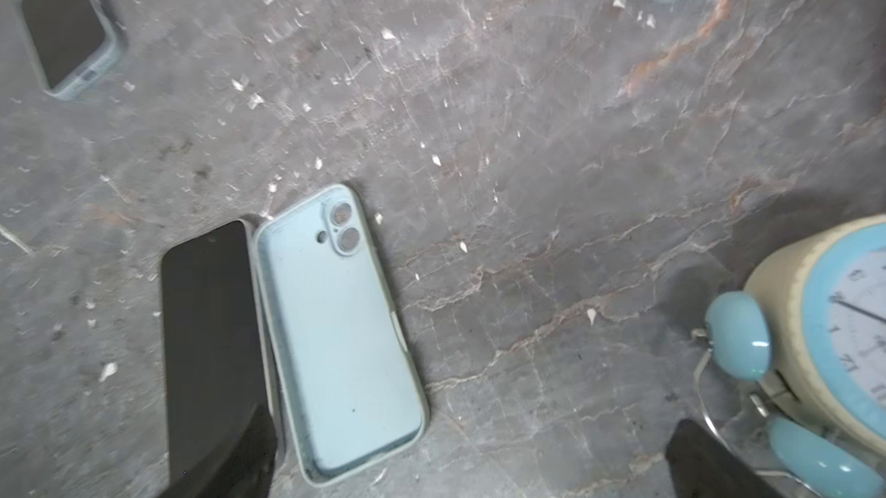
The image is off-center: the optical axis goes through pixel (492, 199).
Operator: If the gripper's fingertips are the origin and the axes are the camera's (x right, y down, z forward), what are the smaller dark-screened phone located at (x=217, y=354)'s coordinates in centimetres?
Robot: (-15.6, 3.4, 15.3)
